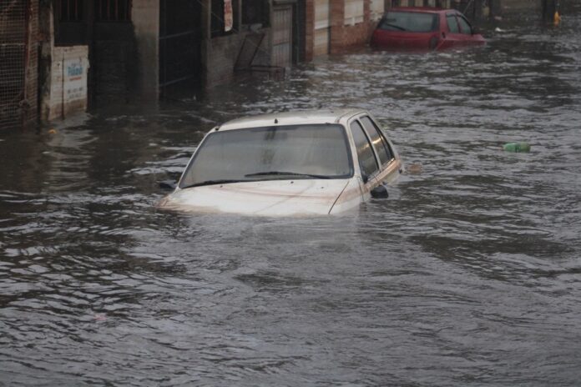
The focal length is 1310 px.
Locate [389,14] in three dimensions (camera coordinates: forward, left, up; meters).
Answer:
(38.25, -2.89, 5.22)

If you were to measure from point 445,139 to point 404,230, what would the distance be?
817 centimetres

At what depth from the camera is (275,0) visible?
30.8m

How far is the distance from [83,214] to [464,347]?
19.5 ft

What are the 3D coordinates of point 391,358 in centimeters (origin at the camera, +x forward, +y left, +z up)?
(744, -58, -94)

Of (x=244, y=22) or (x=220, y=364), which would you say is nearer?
(x=220, y=364)

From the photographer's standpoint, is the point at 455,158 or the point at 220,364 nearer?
the point at 220,364

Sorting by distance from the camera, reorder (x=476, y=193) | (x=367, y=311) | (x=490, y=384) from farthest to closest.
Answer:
(x=476, y=193) → (x=367, y=311) → (x=490, y=384)

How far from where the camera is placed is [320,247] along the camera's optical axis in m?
10.3

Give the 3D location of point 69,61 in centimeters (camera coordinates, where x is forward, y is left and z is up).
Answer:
(2070, 349, 209)

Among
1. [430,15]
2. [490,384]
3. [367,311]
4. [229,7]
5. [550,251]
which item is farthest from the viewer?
[430,15]

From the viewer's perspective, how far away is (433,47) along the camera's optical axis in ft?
122

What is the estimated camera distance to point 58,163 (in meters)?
16.5

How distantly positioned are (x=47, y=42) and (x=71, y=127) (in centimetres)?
135

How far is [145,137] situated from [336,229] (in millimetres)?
9230

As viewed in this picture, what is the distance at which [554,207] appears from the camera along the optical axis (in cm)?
1325

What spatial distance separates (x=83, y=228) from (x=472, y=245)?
3509mm

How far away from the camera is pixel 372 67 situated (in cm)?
3272

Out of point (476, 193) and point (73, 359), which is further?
point (476, 193)

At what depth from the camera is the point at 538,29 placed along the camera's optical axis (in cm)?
4978

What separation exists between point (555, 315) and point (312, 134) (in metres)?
3.90

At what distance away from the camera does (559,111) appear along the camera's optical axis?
76.9 ft

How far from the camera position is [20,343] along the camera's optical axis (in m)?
7.84
